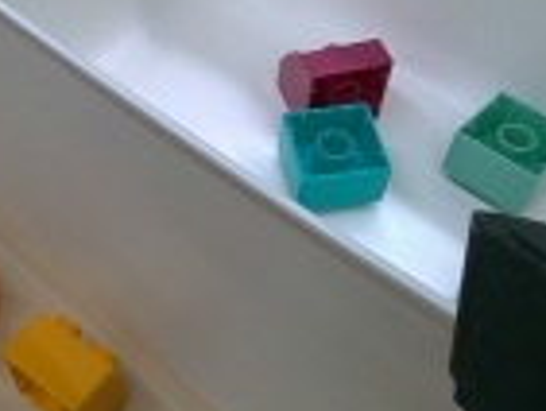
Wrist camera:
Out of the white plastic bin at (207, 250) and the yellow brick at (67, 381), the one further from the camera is the yellow brick.
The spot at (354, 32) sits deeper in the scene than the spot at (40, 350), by 11.4 cm.
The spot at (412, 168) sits 33.3 cm from the camera.
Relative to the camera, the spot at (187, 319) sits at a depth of 22.2 cm.
